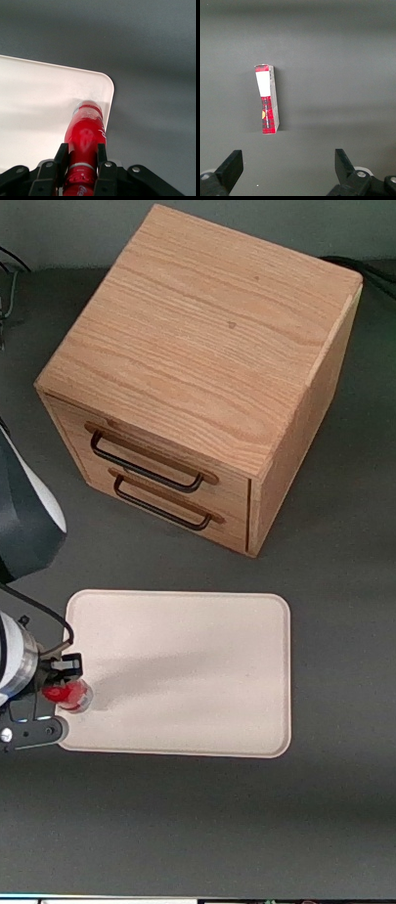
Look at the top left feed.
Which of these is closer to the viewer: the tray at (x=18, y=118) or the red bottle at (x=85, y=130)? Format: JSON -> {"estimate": "red bottle"}
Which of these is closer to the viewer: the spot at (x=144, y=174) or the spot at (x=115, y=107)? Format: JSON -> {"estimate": "spot at (x=144, y=174)"}
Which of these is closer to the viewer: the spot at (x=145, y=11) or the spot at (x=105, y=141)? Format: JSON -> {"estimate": "spot at (x=105, y=141)"}
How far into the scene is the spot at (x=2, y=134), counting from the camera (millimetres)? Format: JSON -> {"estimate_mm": 352}
